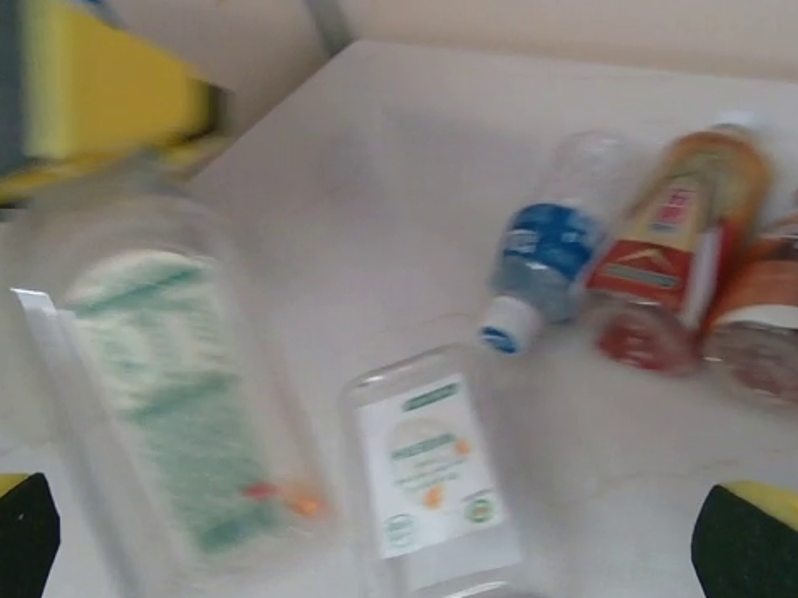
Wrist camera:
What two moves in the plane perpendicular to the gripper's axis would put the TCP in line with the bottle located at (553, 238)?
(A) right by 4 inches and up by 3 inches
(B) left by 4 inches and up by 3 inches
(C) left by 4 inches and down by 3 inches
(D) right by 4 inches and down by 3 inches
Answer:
(D) right by 4 inches and down by 3 inches
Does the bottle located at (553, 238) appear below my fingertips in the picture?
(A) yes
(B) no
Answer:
(B) no
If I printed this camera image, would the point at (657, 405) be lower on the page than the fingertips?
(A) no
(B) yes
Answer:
(A) no
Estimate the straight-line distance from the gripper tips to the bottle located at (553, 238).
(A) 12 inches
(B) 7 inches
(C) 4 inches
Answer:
(A) 12 inches
